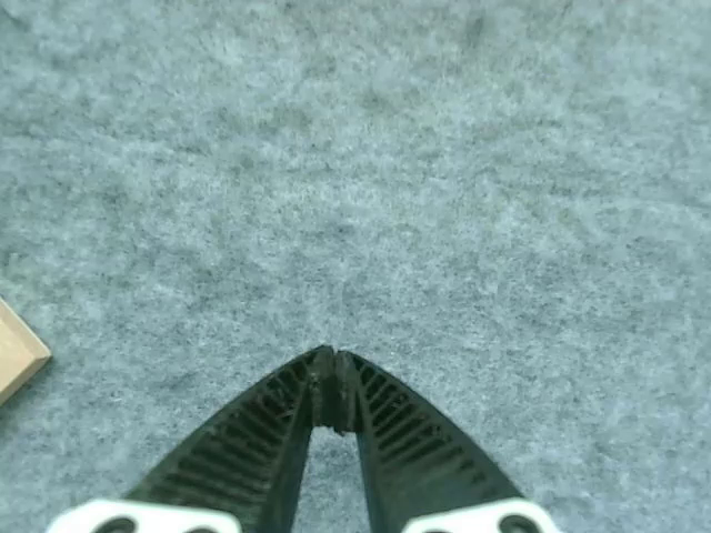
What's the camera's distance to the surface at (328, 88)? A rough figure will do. Roughly 6 inches from the viewpoint.
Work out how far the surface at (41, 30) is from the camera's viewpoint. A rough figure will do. About 6 inches from the camera.
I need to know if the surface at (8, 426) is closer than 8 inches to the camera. Yes.
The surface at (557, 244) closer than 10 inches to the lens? Yes.
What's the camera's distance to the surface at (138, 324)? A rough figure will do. Depth: 6 inches.
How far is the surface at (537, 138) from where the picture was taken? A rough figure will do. Roughly 6 inches from the viewpoint.
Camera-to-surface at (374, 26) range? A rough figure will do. Estimated at 6 inches.
